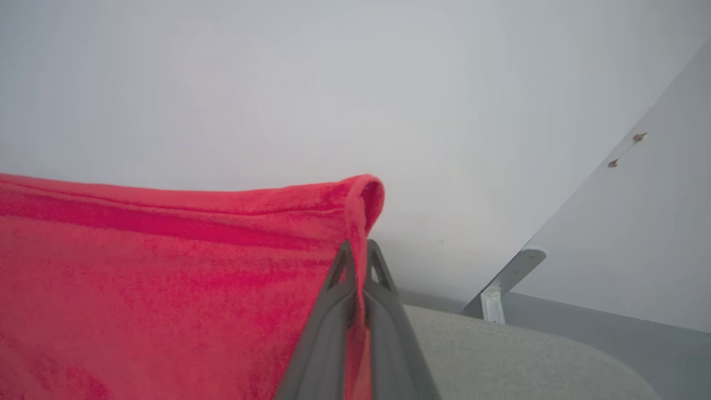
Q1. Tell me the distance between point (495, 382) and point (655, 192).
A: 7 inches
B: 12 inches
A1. B: 12 inches

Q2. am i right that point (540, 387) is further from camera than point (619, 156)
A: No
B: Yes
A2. A: No

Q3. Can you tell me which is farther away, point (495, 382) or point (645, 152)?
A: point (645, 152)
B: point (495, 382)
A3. A: point (645, 152)

